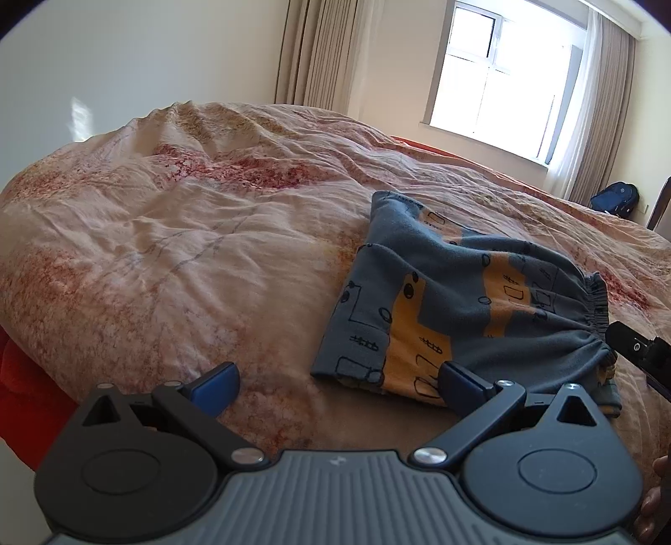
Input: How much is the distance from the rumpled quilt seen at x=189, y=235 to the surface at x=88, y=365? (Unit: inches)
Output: 5.0 in
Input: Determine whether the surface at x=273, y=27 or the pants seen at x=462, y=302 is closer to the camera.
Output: The pants seen at x=462, y=302
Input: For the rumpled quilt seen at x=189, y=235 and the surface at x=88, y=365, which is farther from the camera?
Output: The rumpled quilt seen at x=189, y=235
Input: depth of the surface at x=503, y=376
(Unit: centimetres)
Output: 15.9 cm
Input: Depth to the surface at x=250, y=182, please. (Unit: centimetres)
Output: 33.5 cm
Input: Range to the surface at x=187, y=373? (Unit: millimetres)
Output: 141 mm
